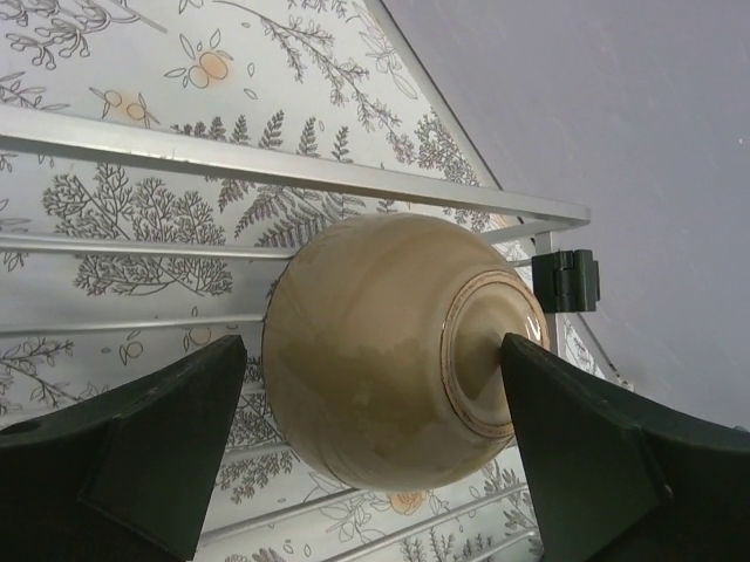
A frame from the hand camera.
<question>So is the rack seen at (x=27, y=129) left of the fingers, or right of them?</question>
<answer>Left</answer>
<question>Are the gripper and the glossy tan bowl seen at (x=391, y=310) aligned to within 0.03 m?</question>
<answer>Yes</answer>
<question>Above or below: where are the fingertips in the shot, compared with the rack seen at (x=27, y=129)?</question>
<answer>Below</answer>
